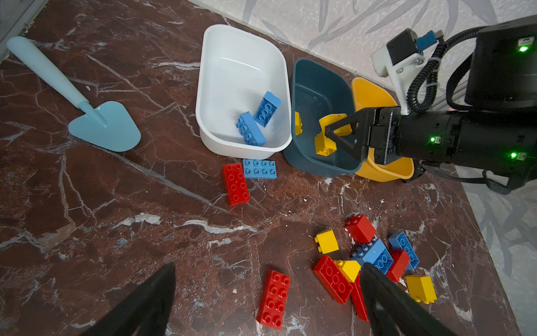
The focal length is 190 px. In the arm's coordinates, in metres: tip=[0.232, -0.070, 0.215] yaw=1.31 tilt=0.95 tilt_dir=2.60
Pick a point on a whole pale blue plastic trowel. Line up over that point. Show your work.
Whole pale blue plastic trowel: pixel (104, 128)
Where the gripper would land: (211, 266)
Error right in the image ≈ -0.174 m
Error up in the image ≈ 0.173 m
Image right, in the arm's axes = (cos(yaw), sin(yaw)) = (cos(1.31), sin(1.31)) = (0.258, 0.966)
Image up, in the arm's axes = (-sin(yaw), cos(yaw)) = (-0.966, 0.258)
Move = error right · image right + error up · image up = -0.174 · (0.258, 0.966) + 0.173 · (-0.966, 0.258) = (-0.212, -0.123) m
Goal = tip + move = (0.232, -0.070) + (-0.212, -0.123) = (0.020, -0.193) m
Length of the move = √((-0.212)² + (-0.123)²) = 0.245 m
Lined up to begin with (within 0.02 m)? 0.245 ≥ 0.02, so no
